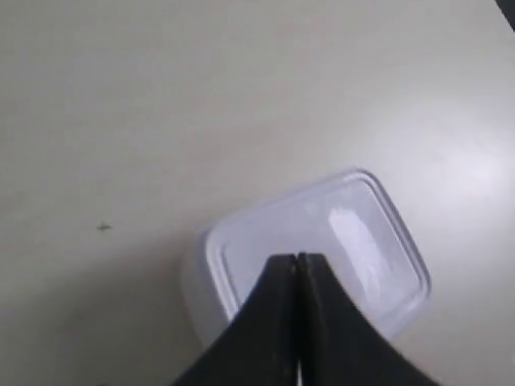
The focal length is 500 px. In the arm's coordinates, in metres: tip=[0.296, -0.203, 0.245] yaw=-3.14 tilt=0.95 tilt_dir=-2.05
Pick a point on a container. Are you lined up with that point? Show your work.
Container: at (365, 231)
Going straight down, the gripper lands at: (65, 359)
Offset right in the image ≈ 0.197 m
Offset up in the image ≈ 0.101 m
Image right, in the arm's axes = (cos(yaw), sin(yaw)) = (cos(-3.14), sin(-3.14)) = (-1.000, -0.002)
Image up, in the arm's axes = (-sin(yaw), cos(yaw)) = (0.002, -1.000)
Move = offset right * image right + offset up * image up = 0.197 * (-1.000, -0.002) + 0.101 * (0.002, -1.000) = (-0.197, -0.101) m
Goal = tip + move = (0.296, -0.203) + (-0.197, -0.101) = (0.099, -0.304) m
Distance to move = sqrt((-0.197)^2 + (-0.101)^2) = 0.221 m
Lined up (within 0.02 m)? 0.221 >= 0.02, so no
